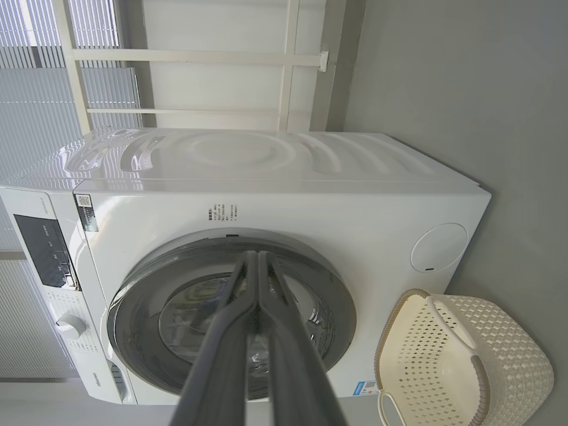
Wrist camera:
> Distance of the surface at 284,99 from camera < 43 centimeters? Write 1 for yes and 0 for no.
0
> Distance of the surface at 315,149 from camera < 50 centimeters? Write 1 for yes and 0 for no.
0
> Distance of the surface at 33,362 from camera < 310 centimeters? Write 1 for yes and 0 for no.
1
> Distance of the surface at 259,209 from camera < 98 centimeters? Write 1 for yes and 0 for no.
1
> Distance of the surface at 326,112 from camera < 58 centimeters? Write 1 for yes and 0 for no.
0
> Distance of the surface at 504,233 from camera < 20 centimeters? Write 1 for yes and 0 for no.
0
